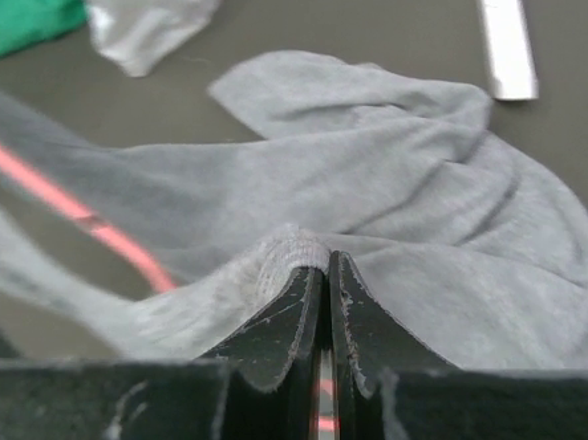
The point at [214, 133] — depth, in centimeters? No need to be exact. 45 cm.
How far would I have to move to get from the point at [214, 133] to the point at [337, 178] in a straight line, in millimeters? 132 mm.
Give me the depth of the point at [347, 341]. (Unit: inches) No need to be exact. 3 in.
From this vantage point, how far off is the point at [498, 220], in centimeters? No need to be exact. 33 cm.
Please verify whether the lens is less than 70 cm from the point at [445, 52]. Yes.
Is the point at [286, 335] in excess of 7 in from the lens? No.
